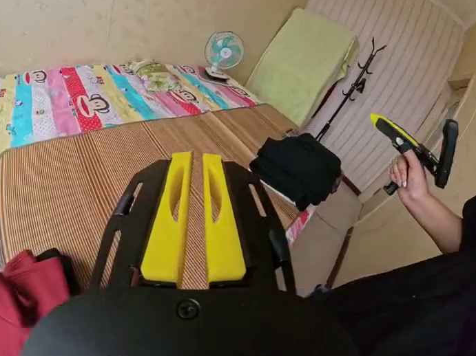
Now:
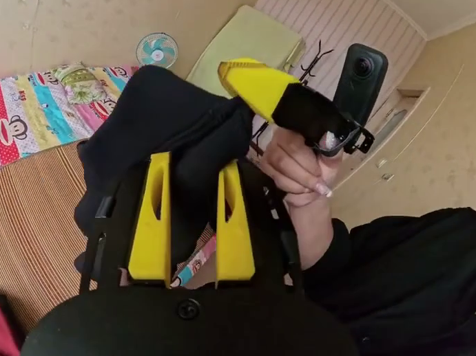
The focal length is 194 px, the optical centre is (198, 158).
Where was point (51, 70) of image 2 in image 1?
[125, 63]
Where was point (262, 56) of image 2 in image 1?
[320, 56]
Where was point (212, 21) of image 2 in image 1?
[270, 23]
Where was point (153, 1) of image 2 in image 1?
[217, 3]
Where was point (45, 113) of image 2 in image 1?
[125, 95]
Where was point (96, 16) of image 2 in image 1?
[167, 14]
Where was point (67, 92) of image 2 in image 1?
[143, 81]
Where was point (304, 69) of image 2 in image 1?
[361, 67]
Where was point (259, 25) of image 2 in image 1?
[314, 25]
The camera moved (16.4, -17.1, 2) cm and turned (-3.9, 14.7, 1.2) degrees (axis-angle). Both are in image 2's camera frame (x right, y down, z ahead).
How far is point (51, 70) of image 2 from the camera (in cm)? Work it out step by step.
In image 1: (125, 63)
Lens distortion: too large to triangulate
Depth by eye ≈ 107.3 cm
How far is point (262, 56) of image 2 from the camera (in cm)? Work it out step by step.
In image 1: (320, 56)
Lens distortion: too large to triangulate
Depth by eye ≈ 204.1 cm
